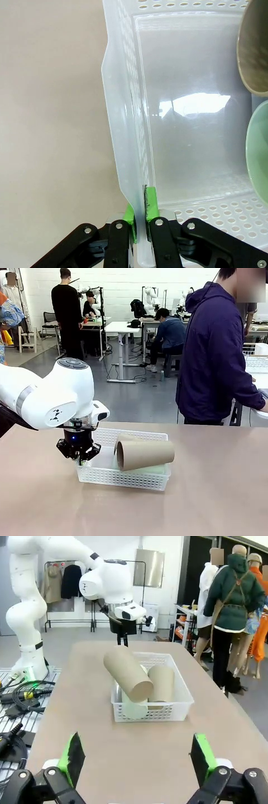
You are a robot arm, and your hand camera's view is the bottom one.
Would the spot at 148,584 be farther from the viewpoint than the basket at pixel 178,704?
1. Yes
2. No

1.

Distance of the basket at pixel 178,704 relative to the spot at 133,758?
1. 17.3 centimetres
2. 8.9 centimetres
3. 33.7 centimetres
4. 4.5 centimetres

1.

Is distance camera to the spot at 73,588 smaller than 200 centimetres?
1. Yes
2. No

2.

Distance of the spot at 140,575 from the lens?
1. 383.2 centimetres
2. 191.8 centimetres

1.

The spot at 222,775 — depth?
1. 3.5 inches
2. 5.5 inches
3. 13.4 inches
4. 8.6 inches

1.

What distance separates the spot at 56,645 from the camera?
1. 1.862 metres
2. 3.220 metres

2.

